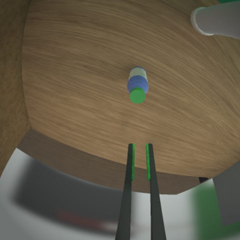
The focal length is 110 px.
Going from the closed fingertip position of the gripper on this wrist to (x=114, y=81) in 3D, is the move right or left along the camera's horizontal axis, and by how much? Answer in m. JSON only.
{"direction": "left", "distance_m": 0.041}

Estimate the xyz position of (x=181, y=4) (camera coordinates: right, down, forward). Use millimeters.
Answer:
(153, -314, 161)

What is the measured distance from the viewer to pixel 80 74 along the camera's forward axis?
35.0 centimetres

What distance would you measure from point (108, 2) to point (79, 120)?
454mm

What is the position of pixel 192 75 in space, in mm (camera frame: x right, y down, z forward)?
(226, -143, 294)

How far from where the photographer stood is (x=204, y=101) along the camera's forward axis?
34.0cm

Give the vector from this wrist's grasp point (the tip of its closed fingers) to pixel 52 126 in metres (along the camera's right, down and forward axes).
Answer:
(-0.388, 0.008, 0.426)

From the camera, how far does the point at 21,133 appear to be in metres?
0.520

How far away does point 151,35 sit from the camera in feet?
0.803

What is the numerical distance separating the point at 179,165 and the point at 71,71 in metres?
0.791

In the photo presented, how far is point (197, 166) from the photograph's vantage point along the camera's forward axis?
657 millimetres

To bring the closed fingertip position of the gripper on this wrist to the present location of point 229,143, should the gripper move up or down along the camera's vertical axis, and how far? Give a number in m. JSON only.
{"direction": "down", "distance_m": 0.125}

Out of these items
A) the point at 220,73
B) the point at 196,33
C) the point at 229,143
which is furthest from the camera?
the point at 229,143

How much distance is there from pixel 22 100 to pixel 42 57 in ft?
0.995

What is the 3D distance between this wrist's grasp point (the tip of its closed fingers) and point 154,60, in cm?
27.2

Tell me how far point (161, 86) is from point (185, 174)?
0.800 meters

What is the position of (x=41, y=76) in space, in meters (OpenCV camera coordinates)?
(-0.318, -0.172, 0.364)

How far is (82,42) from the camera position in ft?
0.916

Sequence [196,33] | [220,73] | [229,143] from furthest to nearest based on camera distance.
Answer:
[229,143] > [220,73] > [196,33]

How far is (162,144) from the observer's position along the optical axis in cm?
52.4

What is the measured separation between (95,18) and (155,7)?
0.168 m

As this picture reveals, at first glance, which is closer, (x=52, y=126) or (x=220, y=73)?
(x=220, y=73)

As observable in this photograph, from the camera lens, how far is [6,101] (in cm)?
33.3

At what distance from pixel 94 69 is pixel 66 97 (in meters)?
0.168

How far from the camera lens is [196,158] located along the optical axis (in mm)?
583

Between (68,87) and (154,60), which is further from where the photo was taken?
(68,87)
